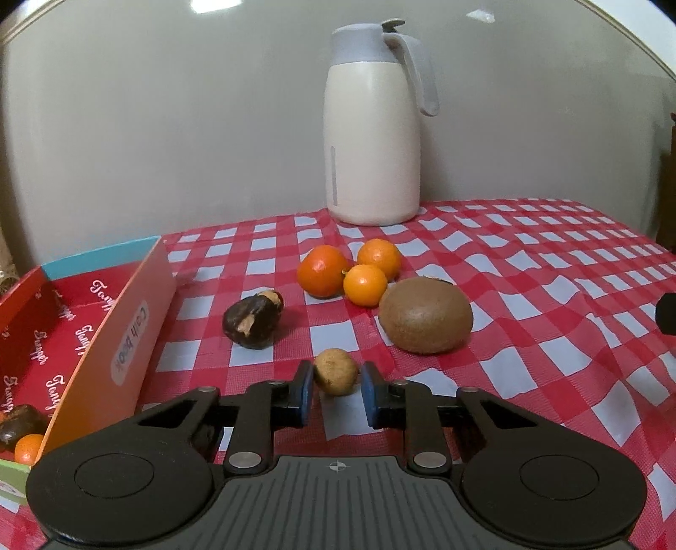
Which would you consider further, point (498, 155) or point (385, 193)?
point (498, 155)

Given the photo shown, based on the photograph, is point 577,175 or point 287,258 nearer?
point 287,258

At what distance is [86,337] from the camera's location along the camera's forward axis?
0.710 feet

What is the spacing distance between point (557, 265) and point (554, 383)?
0.186 m

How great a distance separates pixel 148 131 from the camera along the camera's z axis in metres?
0.394

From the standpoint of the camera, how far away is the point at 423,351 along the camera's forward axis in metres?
0.185

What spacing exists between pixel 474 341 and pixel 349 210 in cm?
24.7

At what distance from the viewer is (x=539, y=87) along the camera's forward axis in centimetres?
43.6

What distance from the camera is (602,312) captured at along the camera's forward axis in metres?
0.205

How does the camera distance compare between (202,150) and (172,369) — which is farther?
(202,150)

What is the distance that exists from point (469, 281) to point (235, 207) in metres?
0.384

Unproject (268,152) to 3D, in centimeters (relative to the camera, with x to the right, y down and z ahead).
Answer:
(-10.8, -21.8, 45.2)

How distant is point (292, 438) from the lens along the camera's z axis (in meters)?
0.149

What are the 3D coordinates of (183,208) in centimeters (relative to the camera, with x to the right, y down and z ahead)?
(-25.7, -14.0, 47.0)

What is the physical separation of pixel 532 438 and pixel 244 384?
0.161 m

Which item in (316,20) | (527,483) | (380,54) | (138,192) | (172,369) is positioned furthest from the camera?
(138,192)

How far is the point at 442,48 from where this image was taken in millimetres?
394

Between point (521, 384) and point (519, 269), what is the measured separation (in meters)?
0.159

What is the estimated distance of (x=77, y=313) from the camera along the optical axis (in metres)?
0.247

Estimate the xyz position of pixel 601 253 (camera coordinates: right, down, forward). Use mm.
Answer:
(352, -52, 310)

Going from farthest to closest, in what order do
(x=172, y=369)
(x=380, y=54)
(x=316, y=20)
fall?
(x=316, y=20), (x=380, y=54), (x=172, y=369)

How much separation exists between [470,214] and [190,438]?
1.495 ft

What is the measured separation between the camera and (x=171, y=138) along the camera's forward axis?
0.409 meters
